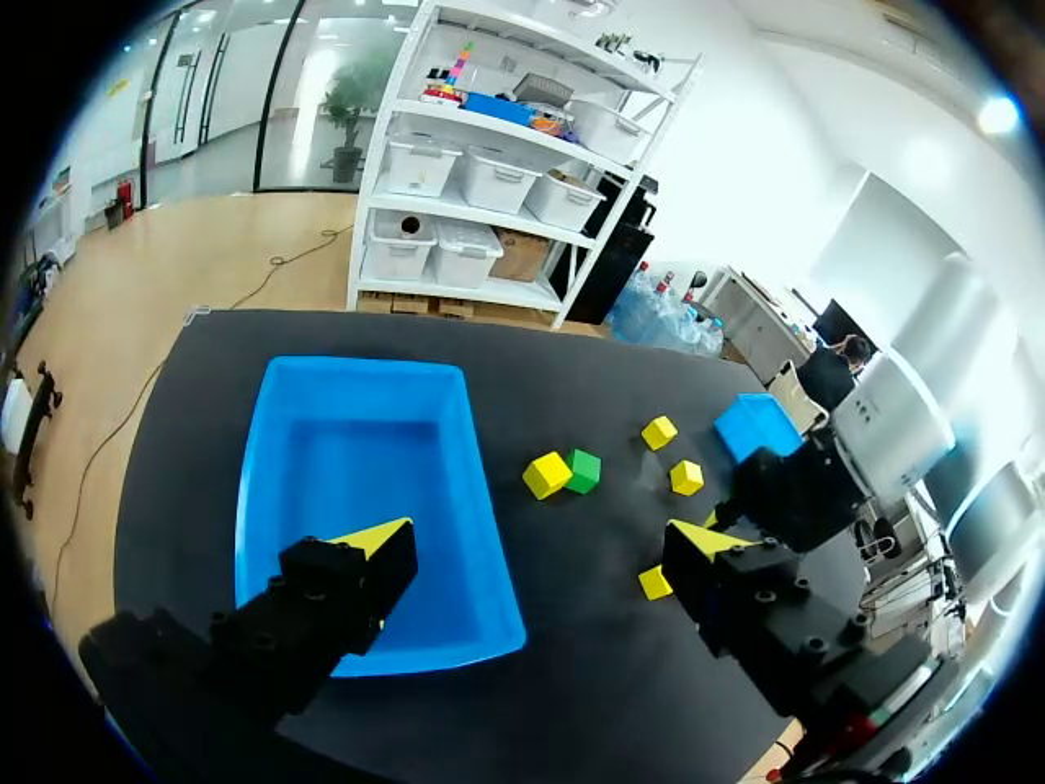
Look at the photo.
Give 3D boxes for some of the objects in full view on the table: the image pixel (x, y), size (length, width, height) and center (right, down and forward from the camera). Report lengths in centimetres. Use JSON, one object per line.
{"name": "yellow cube", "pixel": [547, 474], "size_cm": [3.4, 2.9, 2.9], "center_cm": [2.2, 8.2, 31.9]}
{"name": "green cube", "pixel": [585, 467], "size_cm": [3.2, 3.2, 2.7], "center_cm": [5.5, 8.3, 33.8]}

